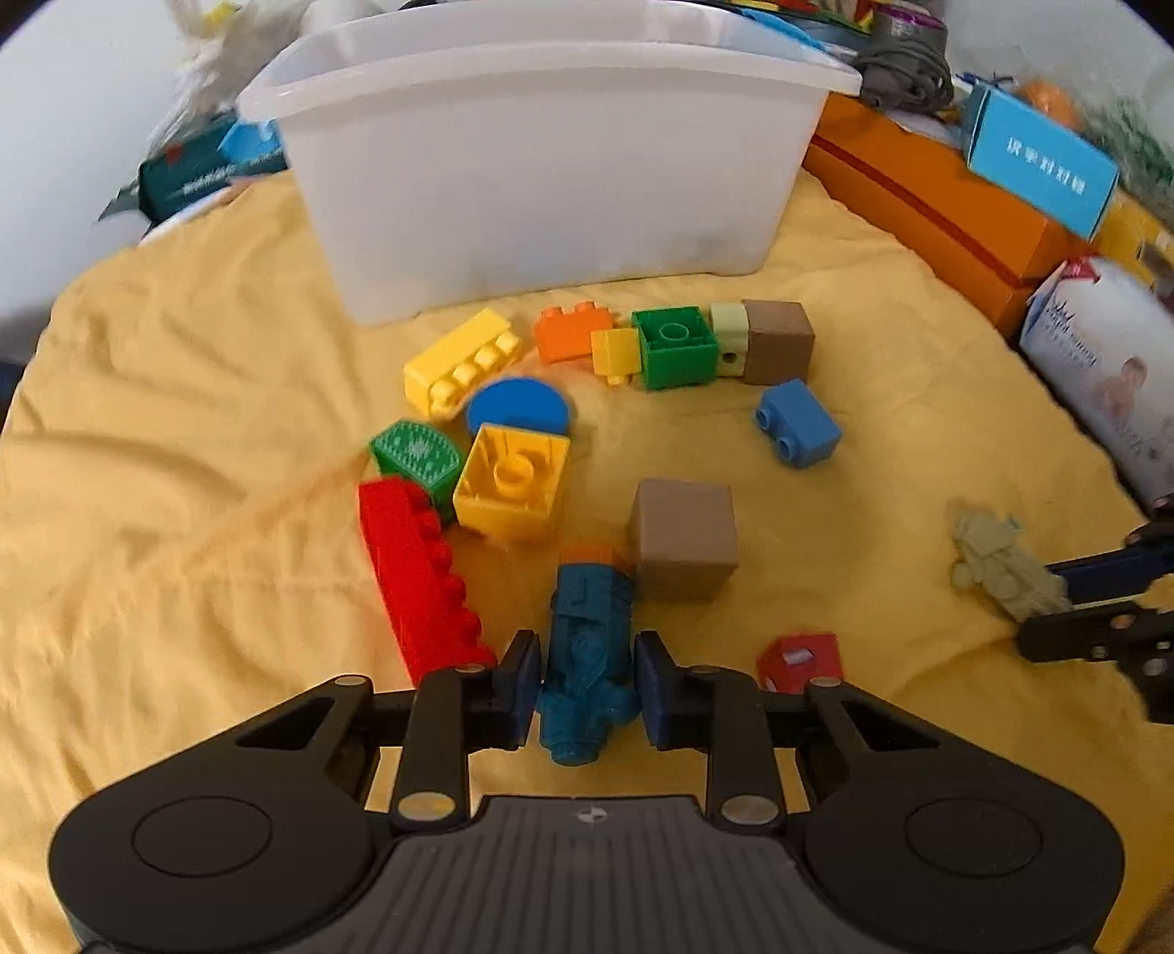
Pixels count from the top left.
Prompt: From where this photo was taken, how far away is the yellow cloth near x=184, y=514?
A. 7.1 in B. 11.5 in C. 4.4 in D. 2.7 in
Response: A. 7.1 in

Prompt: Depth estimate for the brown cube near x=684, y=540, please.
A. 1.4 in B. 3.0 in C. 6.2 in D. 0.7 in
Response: C. 6.2 in

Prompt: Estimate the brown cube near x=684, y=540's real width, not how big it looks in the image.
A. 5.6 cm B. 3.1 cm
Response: B. 3.1 cm

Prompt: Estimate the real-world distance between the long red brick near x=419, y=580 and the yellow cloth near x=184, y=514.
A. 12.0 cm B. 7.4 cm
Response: A. 12.0 cm

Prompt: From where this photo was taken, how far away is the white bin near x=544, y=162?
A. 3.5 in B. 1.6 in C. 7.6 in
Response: C. 7.6 in

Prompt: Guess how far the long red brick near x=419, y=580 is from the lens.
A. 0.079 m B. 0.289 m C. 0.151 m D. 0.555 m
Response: C. 0.151 m

